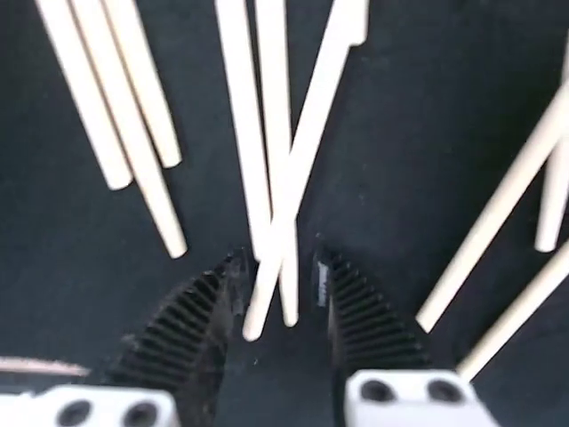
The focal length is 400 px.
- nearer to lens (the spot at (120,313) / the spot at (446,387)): the spot at (446,387)
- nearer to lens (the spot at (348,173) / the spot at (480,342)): the spot at (348,173)
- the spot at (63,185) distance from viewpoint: 4.4in
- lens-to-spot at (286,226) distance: 4.4in
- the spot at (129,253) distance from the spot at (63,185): 1.0in
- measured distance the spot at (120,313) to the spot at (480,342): 4.7in
